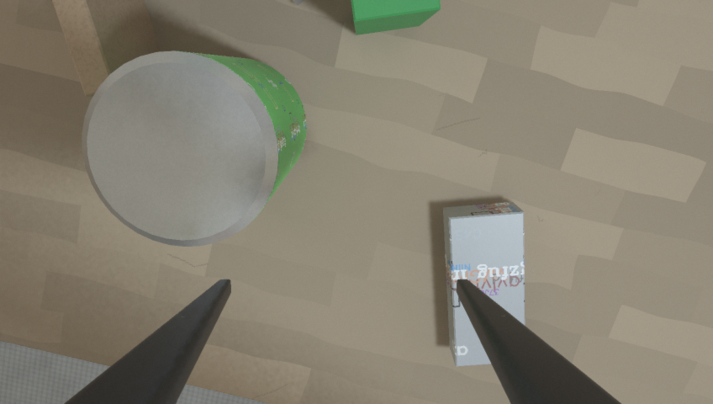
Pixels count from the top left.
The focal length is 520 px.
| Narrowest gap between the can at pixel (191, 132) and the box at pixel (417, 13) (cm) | 4 |
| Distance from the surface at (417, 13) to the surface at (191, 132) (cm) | 10 |
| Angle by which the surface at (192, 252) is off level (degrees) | 0 |
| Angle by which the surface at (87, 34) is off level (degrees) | 0 |
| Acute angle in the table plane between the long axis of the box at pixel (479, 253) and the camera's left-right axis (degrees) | 85 |
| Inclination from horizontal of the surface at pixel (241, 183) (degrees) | 0 |
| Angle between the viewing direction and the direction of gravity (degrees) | 14 |
